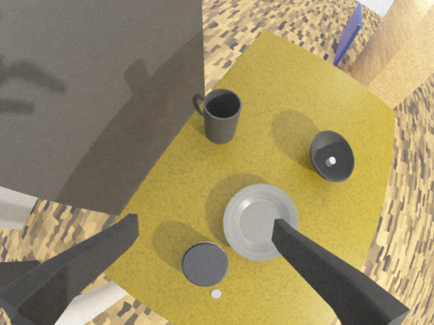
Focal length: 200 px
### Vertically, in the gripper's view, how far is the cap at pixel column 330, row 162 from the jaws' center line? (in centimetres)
up by 2.1

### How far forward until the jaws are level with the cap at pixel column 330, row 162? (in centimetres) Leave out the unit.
25.3

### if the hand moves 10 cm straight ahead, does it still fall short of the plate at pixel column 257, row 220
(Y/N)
Y

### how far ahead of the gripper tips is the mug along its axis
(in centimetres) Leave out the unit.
28.7

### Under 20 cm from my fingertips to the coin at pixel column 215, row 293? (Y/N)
N

